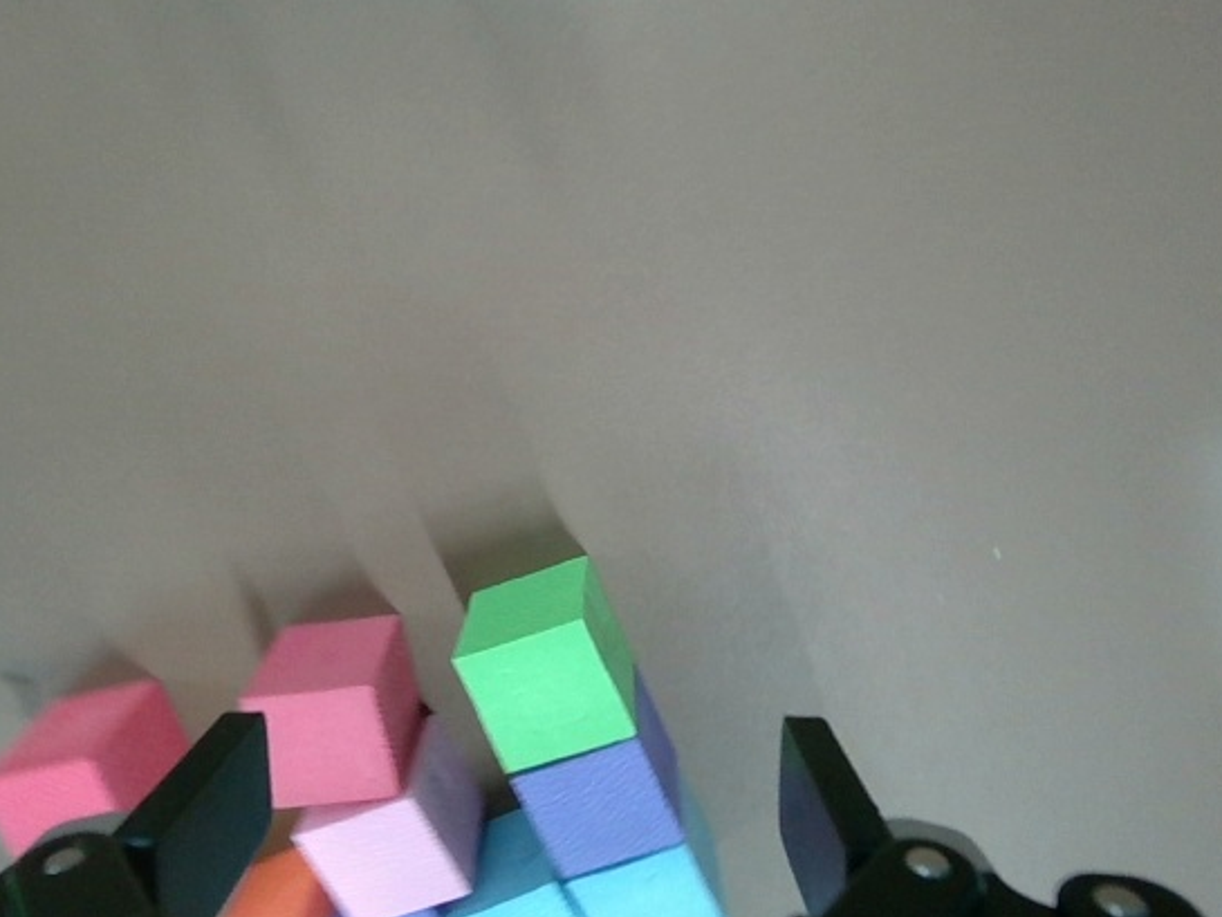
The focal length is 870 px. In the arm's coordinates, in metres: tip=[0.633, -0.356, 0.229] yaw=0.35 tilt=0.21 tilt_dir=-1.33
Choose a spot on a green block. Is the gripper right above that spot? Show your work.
Green block: pixel (539, 669)
Going straight down, the gripper lands at: (566, 422)
Gap right in the image ~ -0.012 m
Gap up in the image ~ -0.087 m
Image right, in the arm's axes = (cos(yaw), sin(yaw)) = (cos(0.35), sin(0.35)) = (0.939, 0.343)
Image up, in the arm's axes = (-sin(yaw), cos(yaw)) = (-0.343, 0.939)
Move = gap right * image right + gap up * image up = -0.012 * (0.939, 0.343) + (-0.087) * (-0.343, 0.939) = (0.019, -0.086) m
Target = tip + move = (0.633, -0.356) + (0.019, -0.086) = (0.652, -0.442) m
Length of the move = sqrt(0.019**2 + (-0.086)**2) = 0.088 m
Lined up (within 0.02 m)? 0.088 >= 0.02, so no
